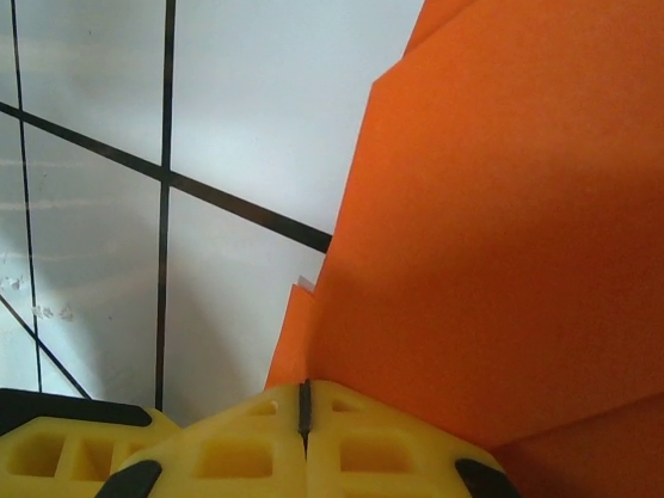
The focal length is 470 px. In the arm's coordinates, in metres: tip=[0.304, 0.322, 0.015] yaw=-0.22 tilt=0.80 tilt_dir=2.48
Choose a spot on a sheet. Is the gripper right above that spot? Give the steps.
Sheet: at (511, 208)
Where the gripper would land: (306, 410)
Gap right in the picture ~ 0.038 m
Gap up in the picture ~ 0.041 m
Picture right, in the arm's axes = (cos(yaw), sin(yaw)) = (cos(-0.22), sin(-0.22)) = (0.976, -0.218)
Picture up, in the arm's axes = (-sin(yaw), cos(yaw)) = (0.218, 0.976)
Move = gap right * picture right + gap up * picture up = 0.038 * (0.976, -0.218) + 0.041 * (0.218, 0.976) = (0.046, 0.032) m
Target = tip + move = (0.304, 0.322) + (0.046, 0.032) = (0.350, 0.354) m
Length of the move = sqrt(0.046**2 + 0.032**2) = 0.056 m
Lined up (within 0.02 m)? 0.056 >= 0.02, so no
